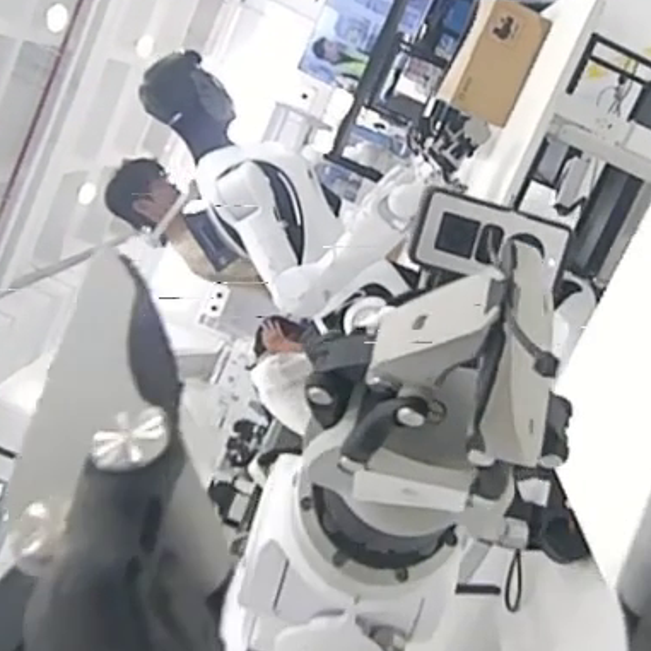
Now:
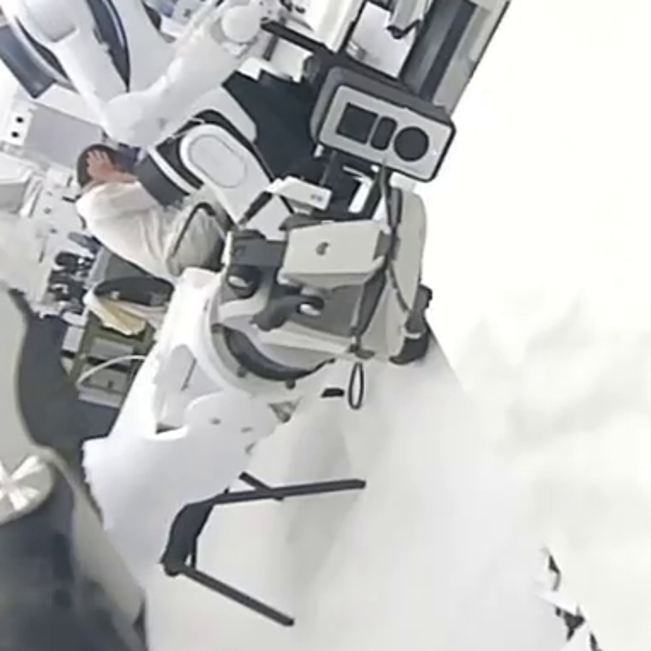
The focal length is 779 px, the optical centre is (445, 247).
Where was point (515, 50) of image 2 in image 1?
out of view
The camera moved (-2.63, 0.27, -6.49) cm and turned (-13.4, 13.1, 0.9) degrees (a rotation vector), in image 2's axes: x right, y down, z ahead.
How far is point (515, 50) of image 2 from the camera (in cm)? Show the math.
Same point in image 1: out of view, so can't triangulate
Depth ≈ 67.0 cm
